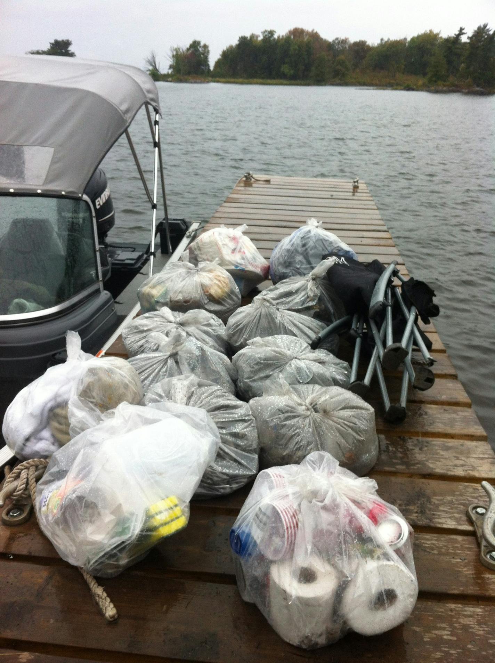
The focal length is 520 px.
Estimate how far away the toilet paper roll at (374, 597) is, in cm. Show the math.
Endpoints: (342, 596), (417, 596)
Physical span ≈ 18.4 cm
Apparent span = 417 − 342 = 75 px
Depth = focal length × physical span / apparent span = 520 × 18.4 / 75 = 127.6 cm
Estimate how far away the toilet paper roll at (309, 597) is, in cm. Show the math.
Endpoints: (309, 557), (308, 648)
Physical span ≈ 22.4 cm
Apparent span = √((309 − 308)² + (648 − 557)²) = 91 px
Depth = focal length × physical span / apparent span = 520 × 22.4 / 91 = 128.0 cm
